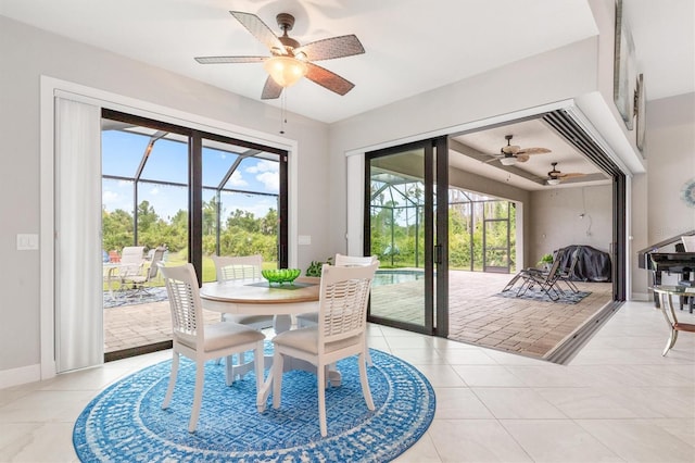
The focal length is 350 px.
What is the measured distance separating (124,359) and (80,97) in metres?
2.34

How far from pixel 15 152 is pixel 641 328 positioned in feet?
21.4

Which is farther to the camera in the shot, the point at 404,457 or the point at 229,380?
the point at 229,380

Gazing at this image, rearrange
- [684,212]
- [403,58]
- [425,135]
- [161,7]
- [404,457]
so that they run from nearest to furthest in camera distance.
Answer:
[404,457]
[161,7]
[403,58]
[425,135]
[684,212]

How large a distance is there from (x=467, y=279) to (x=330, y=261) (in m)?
6.12

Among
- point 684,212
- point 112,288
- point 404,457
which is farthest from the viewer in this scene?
point 684,212

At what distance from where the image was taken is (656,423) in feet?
6.70

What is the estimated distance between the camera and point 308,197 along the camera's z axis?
478cm

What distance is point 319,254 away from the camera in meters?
4.87

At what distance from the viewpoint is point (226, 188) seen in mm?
4266

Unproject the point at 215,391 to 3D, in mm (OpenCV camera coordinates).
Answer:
(-954, 1158, 2496)

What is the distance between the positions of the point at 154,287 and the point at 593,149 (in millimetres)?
6623

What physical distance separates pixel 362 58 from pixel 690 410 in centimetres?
355

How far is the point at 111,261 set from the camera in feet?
13.2

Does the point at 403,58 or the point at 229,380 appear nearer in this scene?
the point at 229,380

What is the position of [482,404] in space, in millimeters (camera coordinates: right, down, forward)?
(897, 1149, 2291)

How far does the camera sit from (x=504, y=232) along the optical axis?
11531 mm

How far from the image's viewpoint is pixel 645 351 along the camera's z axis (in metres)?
3.35

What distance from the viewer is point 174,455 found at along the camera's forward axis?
68.6 inches

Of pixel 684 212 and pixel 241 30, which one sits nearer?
pixel 241 30

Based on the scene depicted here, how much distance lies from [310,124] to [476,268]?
920 centimetres

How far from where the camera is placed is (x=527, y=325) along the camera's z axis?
441 cm

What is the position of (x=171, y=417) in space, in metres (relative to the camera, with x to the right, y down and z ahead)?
(-1.08, 1.14, 2.12)
